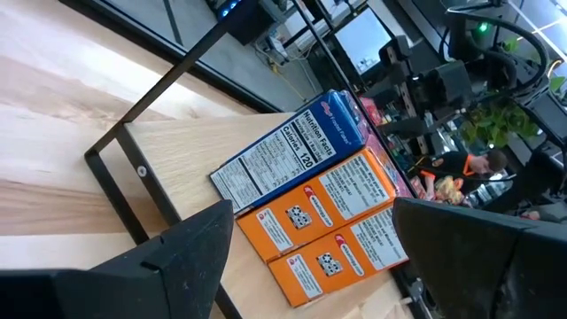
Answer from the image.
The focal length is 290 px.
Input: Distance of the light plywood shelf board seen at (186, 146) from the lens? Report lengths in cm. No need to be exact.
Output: It's 23cm away.
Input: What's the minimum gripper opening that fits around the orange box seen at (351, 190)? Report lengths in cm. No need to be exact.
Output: That'd be about 4cm.
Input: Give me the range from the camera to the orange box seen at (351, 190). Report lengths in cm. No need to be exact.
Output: The orange box seen at (351, 190) sits about 19cm away.
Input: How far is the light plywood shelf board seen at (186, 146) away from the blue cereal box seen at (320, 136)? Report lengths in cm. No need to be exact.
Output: Somewhere around 11cm.
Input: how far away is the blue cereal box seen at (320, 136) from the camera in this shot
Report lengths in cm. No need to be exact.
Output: About 19cm from the camera.
